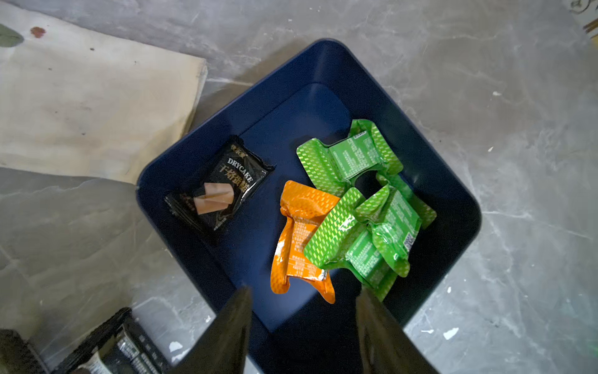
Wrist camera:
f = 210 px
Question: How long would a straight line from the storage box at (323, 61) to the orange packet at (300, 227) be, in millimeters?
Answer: Looks like 140 mm.

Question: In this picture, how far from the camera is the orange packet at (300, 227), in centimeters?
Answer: The depth is 17.7 cm.

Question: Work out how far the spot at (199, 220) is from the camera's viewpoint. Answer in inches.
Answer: Somewhere near 6.6 in.

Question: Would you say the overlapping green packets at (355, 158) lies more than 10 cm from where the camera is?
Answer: yes

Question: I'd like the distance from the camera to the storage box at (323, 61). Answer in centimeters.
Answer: Roughly 18.9 cm.

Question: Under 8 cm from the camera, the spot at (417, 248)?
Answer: no

